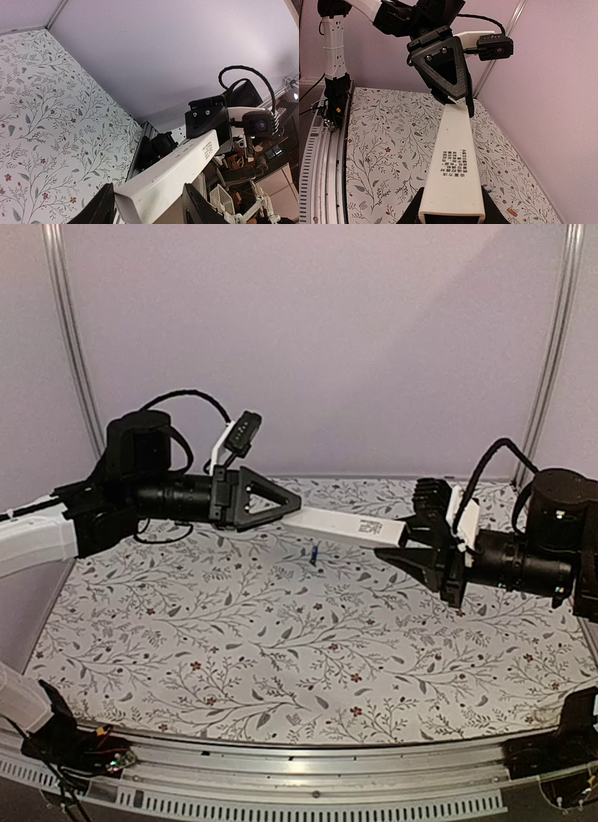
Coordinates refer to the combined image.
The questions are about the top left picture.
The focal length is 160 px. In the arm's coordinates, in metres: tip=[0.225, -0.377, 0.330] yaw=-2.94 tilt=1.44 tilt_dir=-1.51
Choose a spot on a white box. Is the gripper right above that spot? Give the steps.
White box: pixel (177, 163)
Going straight down, the gripper lands at: (148, 192)
Error right in the picture ≈ 0.022 m
Error up in the picture ≈ 0.029 m
Picture right, in the arm's axes = (cos(yaw), sin(yaw)) = (cos(-2.94), sin(-2.94)) = (-0.980, -0.200)
Picture up, in the arm's axes = (-sin(yaw), cos(yaw)) = (0.200, -0.980)
Move = error right × picture right + error up × picture up = 0.022 × (-0.980, -0.200) + 0.029 × (0.200, -0.980) = (-0.016, -0.033) m
New position = tip + move = (0.225, -0.377) + (-0.016, -0.033) = (0.209, -0.410) m
Distance to move = √((-0.016)² + (-0.033)²) = 0.037 m
Lined up (within 0.02 m)? 0.037 ≥ 0.02, so no
